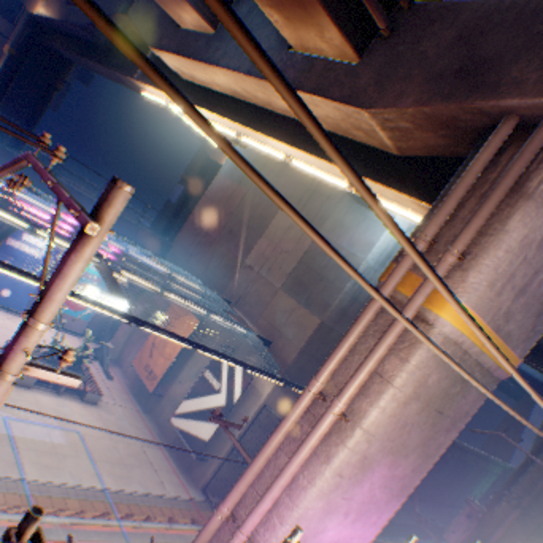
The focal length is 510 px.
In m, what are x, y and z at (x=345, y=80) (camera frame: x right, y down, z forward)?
(1.31, -3.38, 9.67)

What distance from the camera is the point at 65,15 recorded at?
22.9 metres

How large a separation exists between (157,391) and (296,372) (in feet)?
25.4

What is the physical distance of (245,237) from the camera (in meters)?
25.8

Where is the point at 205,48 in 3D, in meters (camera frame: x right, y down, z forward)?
(-1.71, -5.57, 13.56)

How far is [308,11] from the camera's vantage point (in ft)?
30.3

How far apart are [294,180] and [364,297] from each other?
7.09 meters

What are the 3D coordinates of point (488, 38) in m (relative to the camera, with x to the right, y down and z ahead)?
(3.17, -3.36, 8.04)

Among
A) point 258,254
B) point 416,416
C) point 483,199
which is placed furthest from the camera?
point 258,254

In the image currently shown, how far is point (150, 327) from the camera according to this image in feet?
45.4

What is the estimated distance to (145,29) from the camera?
653 inches

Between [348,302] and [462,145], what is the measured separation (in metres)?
12.9

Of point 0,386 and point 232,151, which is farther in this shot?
point 0,386

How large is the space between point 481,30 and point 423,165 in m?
2.26

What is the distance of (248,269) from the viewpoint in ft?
81.0

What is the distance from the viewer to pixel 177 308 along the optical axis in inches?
1005

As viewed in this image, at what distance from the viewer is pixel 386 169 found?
10156mm

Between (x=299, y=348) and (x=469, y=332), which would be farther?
(x=299, y=348)

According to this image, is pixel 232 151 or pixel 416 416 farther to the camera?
pixel 416 416

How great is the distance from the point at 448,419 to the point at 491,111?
493 cm

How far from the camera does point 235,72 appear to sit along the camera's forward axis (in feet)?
40.0

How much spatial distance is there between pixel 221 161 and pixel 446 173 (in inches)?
1123

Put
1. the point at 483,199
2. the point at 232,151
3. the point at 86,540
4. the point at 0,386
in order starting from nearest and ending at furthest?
the point at 232,151, the point at 0,386, the point at 483,199, the point at 86,540
